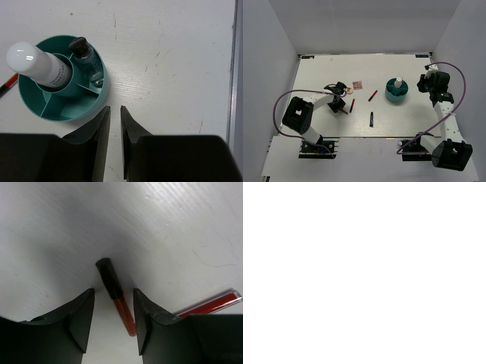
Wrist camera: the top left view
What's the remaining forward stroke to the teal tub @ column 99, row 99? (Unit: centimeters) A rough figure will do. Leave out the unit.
7
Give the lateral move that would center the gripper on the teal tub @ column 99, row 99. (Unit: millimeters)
left by 32
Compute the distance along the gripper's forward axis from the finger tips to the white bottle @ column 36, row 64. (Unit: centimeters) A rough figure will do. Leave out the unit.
4
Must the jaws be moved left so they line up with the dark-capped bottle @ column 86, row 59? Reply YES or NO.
YES.
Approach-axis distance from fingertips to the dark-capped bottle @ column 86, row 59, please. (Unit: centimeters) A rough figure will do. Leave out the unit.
11
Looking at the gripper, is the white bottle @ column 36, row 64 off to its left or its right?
left
